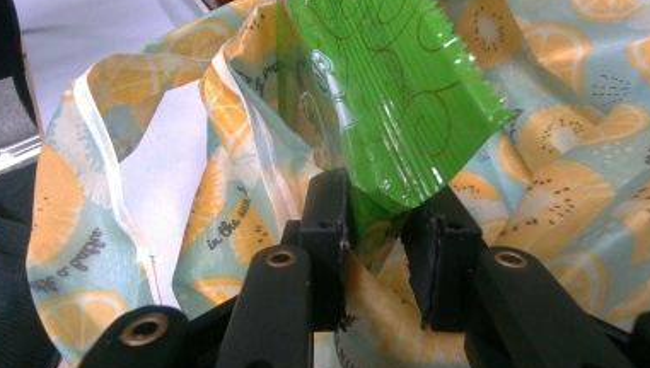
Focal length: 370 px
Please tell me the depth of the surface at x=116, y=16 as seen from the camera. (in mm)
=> Roughly 399 mm
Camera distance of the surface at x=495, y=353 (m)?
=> Roughly 0.065 m
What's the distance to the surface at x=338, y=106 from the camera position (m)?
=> Roughly 0.091 m
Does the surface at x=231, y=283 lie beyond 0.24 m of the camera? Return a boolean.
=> False
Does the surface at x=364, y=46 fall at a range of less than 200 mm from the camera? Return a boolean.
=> True
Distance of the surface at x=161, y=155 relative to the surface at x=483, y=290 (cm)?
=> Roughly 24.0 cm
